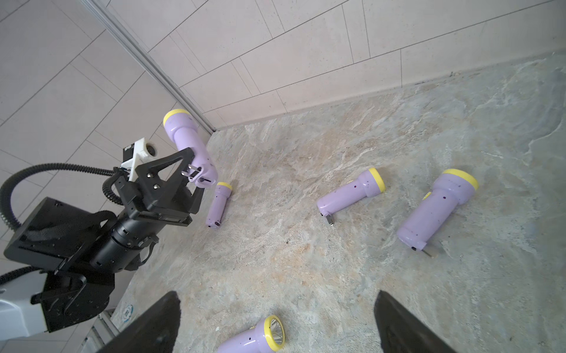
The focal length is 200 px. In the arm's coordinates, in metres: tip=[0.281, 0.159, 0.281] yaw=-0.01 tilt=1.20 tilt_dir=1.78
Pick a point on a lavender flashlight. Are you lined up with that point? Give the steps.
Lavender flashlight: at (455, 186)
Going straight down, the gripper lands at: (367, 341)
Offset right in the picture: about 0.170 m
Offset up in the picture: about 0.160 m
Picture right, in the arm's axes = (cos(yaw), sin(yaw)) = (cos(-0.01), sin(-0.01)) = (1.000, -0.010)
Picture up, in the arm's axes = (-sin(yaw), cos(yaw)) = (0.010, 1.000)
Move = offset right * picture right + offset up * picture up = 0.170 * (1.000, -0.010) + 0.160 * (0.010, 1.000) = (0.172, 0.158) m
Target = tip + move = (0.281, 0.159) + (0.172, 0.158) = (0.453, 0.317) m
Length of the move = sqrt(0.172^2 + 0.158^2) = 0.234 m
Lined up (within 0.02 m)? 0.234 >= 0.02, so no
